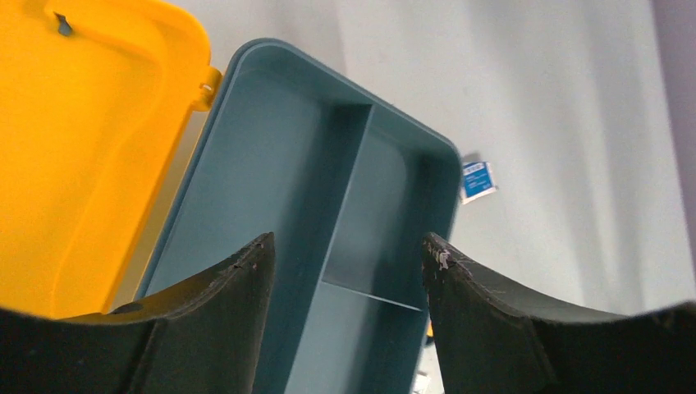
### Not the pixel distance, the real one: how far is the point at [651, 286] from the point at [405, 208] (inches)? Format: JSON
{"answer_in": 22.5}

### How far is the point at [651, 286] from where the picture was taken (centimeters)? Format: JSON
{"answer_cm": 56.3}

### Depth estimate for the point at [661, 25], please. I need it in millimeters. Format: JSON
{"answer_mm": 635}

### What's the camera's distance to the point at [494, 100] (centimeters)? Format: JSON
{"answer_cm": 43.1}

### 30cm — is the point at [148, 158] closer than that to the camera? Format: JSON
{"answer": true}

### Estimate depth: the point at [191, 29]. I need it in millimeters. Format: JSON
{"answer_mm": 177}

